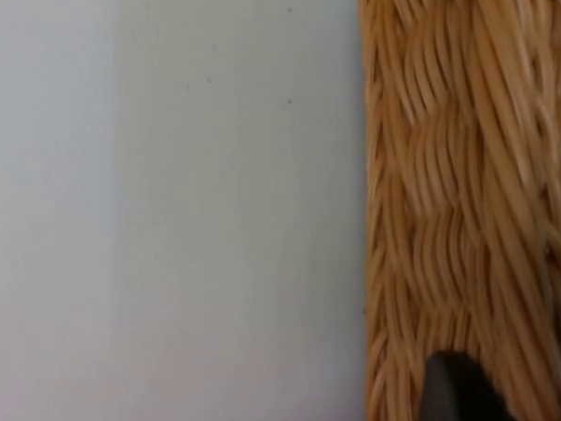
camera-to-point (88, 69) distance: 17 cm
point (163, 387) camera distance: 16 cm
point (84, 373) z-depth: 15 cm
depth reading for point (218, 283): 18 cm
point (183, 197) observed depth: 18 cm
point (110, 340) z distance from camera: 15 cm
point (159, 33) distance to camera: 19 cm
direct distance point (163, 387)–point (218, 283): 4 cm
